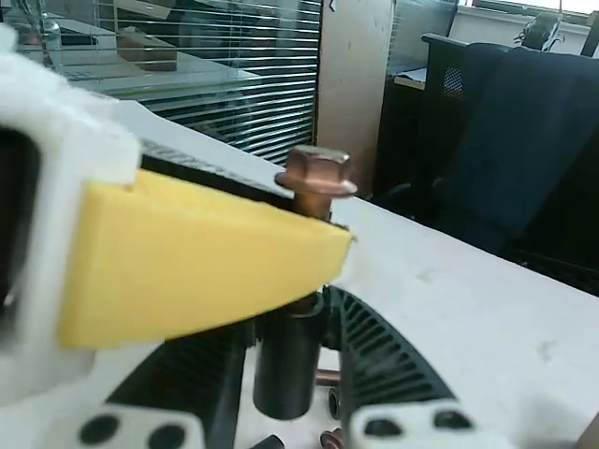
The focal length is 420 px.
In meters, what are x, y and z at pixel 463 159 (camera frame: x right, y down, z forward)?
(0.184, -0.077, 0.500)

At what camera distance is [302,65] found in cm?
127.4

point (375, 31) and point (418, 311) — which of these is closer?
point (418, 311)

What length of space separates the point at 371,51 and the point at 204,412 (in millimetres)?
1383

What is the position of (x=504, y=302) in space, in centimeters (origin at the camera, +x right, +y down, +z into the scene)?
(17.8, 7.1, 38.5)

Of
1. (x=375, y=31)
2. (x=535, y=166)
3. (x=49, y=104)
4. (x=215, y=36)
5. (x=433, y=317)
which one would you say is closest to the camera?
(x=49, y=104)

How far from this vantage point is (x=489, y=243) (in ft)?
1.63

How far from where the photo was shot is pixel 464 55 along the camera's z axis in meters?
0.50

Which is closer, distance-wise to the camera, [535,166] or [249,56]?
[535,166]

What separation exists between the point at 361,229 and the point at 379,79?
1.08m

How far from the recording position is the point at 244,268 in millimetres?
75

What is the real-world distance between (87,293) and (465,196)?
0.49m

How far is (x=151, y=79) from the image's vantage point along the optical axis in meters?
0.97

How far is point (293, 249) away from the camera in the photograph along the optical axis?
0.276 feet

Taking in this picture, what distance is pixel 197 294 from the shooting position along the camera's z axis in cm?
6.9

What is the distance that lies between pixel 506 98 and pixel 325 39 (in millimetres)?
815

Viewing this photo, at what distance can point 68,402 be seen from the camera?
9.26 inches

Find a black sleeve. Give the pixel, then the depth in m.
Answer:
(286, 370), 0.117 m
